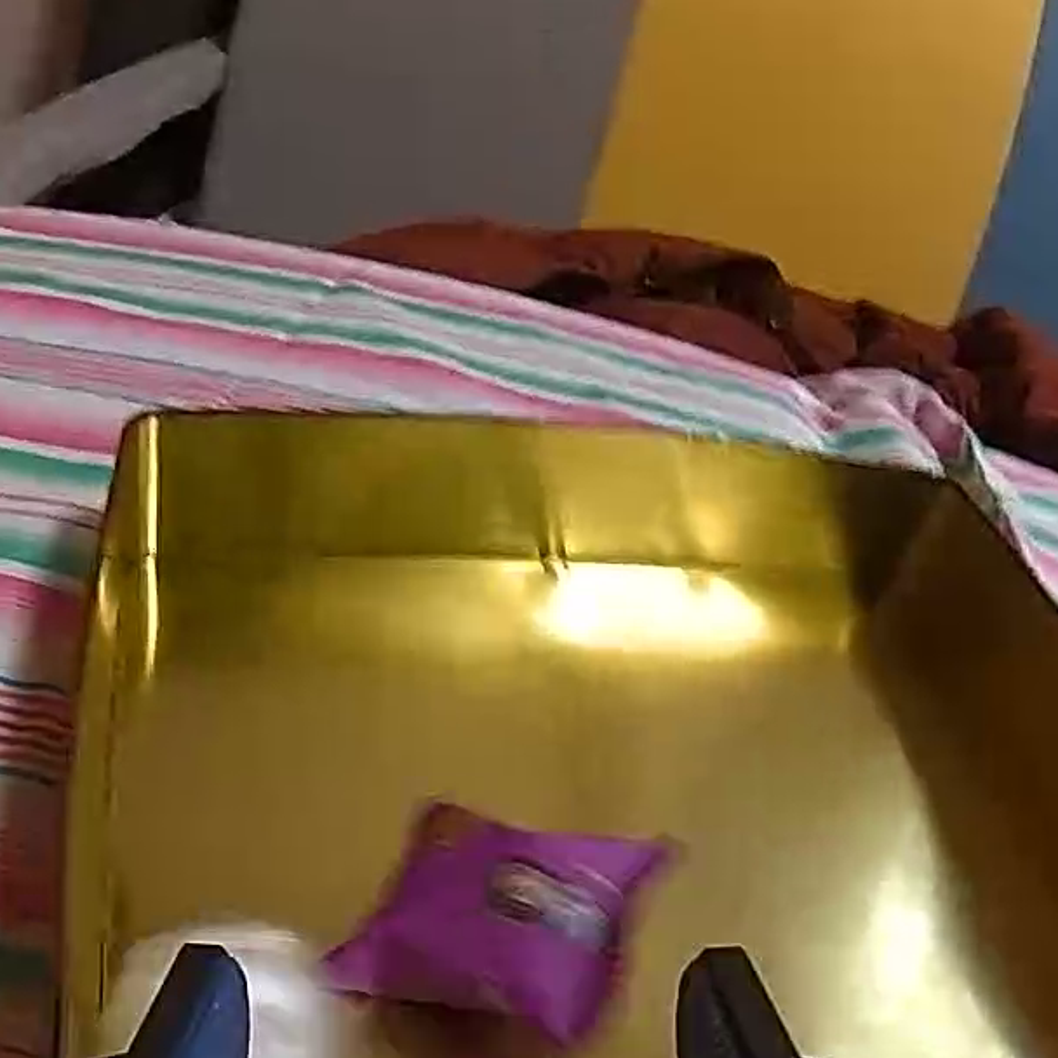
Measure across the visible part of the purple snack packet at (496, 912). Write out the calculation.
Actual size ≈ 3.7 cm
Edge pixels: (473, 1008), (518, 827)
Size in pixels = √((518 - 473)² + (1008 - 827)²) = 187 px
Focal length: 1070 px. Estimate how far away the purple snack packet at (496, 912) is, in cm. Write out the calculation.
Depth = focal length × actual size / size in pixels = 1070 × 3.7 / 187 = 21.2 cm
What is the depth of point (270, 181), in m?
0.952
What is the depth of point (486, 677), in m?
0.297
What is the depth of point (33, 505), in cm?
32.1
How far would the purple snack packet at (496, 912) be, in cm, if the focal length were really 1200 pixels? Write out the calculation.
Depth = focal length × actual size / size in pixels = 1200 × 3.7 / 187 = 23.7 cm
